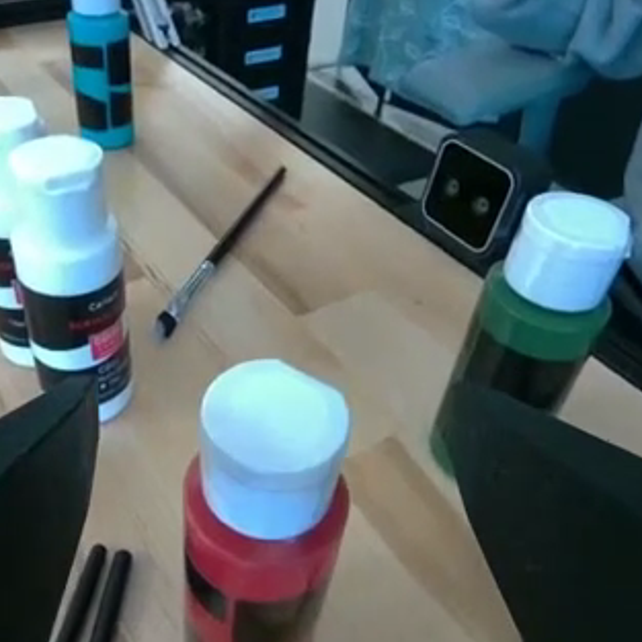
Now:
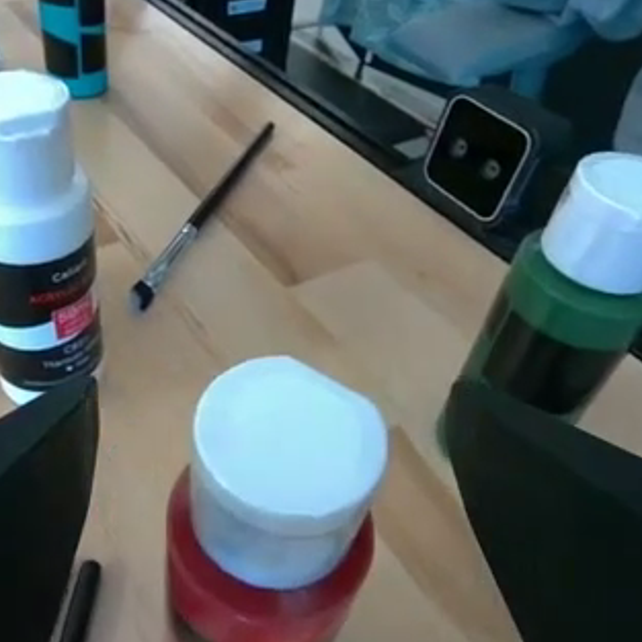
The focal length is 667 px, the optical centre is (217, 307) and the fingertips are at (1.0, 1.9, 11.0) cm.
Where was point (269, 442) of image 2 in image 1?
[259, 422]
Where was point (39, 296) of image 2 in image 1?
[78, 323]
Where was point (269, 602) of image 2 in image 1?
[266, 550]
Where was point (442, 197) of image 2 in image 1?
[438, 231]
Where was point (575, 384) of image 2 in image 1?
[543, 390]
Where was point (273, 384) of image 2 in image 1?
[261, 378]
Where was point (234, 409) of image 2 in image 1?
[232, 397]
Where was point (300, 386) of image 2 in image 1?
[282, 379]
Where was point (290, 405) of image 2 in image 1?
[274, 393]
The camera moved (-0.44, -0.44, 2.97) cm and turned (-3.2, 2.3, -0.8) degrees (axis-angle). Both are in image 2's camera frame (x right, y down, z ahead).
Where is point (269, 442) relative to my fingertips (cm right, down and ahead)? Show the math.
In image 1: (259, 422)
Lens distortion: small
Without the rotation = (259, 422) rotated by (3.2, -2.3, 0.8) degrees = (231, 384)
Shift in y = 384 − 442 = -58 px
Pixels from centre = 384 − 307 = 77 px
Depth = (focal length × move down − pixels from centre × move ahead) / shift = (667 × (-0.44) − 77 × 2.97) / (-58) = (-293.48 − 228.69) / (-58) = -522.17 / (-58) = 9.0 cm
Right of the camera = (x − centre x) × depth / focal length = (269 − 217) × 9.0 / 667 = 0.7 cm
Down from the camera = (y − centre y) × depth / focal length = (442 − 307) × 9.0 / 667 = 1.8 cm
Offset = (right, down, depth) − fingertips = (0.7, 1.8, 9.0) − (1.0, 1.9, 11.0) = (-0.3, -0.1, -2.0) cm
Between the fingers? yes
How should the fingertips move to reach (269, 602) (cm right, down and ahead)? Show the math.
In image 1: (266, 550)
Lens distortion: small
Without the rotation = (266, 550) rotated by (3.2, -2.3, 0.8) degrees = (235, 509)
Shift in y = 509 − 602 = -93 px
Pixels from centre = 509 − 307 = 202 px
Depth = (focal length × move down − pixels from centre × move ahead) / shift = (667 × (-0.44) − 202 × 2.97) / (-93) = (-293.48 − 599.94) / (-93) = -893.42 / (-93) = 9.6 cm
Right of the camera = (x − centre x) × depth / focal length = (269 − 217) × 9.6 / 667 = 0.7 cm
Down from the camera = (y − centre y) × depth / focal length = (602 − 307) × 9.6 / 667 = 4.2 cm
Offset = (right, down, depth) − fingertips = (0.7, 4.2, 9.6) − (1.0, 1.9, 11.0) = (-0.3, 2.3, -1.4) cm
Between the fingers? maybe
